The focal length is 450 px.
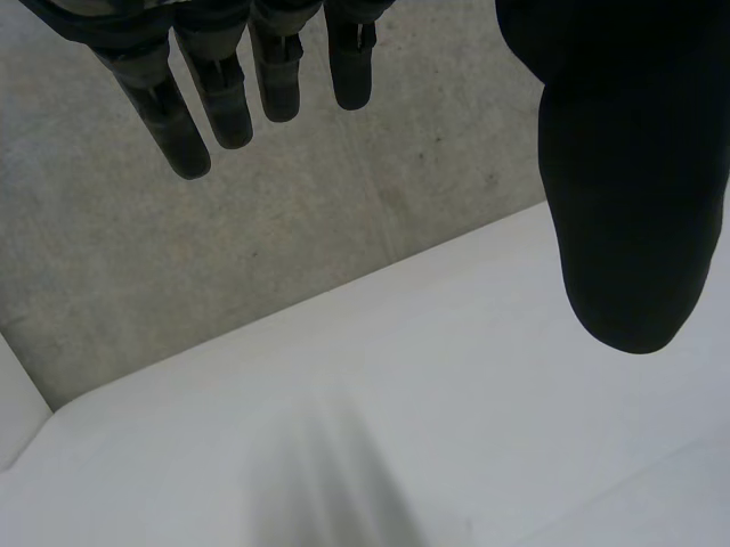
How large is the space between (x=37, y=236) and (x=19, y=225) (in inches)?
0.94

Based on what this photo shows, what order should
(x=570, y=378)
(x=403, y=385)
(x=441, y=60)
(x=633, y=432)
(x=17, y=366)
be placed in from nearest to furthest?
(x=633, y=432) < (x=570, y=378) < (x=403, y=385) < (x=17, y=366) < (x=441, y=60)

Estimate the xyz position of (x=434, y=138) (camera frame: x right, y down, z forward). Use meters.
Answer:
(0.112, -0.229, 0.736)

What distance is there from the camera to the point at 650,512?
215mm

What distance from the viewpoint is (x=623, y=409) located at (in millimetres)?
281

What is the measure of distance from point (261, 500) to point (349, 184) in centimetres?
50.7

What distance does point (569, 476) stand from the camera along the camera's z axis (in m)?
0.248

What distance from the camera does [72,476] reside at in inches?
17.03

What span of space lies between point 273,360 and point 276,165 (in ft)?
1.000

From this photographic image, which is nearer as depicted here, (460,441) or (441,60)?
(460,441)

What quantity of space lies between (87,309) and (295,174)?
363 mm

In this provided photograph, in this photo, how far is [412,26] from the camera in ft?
2.257

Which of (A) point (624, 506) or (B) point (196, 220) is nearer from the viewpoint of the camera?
(A) point (624, 506)

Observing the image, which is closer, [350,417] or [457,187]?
[350,417]

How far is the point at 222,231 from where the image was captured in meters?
0.675

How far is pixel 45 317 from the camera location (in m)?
0.632

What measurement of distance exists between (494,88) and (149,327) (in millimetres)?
674

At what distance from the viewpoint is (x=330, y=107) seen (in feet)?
2.229

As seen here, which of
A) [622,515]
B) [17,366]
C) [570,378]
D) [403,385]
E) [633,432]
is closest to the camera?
[622,515]

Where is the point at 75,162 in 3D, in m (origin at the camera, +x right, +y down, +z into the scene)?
(-0.394, -0.156, 0.602)

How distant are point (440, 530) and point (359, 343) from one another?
266 mm

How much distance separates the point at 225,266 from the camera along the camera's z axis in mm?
687

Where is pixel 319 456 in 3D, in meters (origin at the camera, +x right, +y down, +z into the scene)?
(-0.035, 0.135, 0.336)
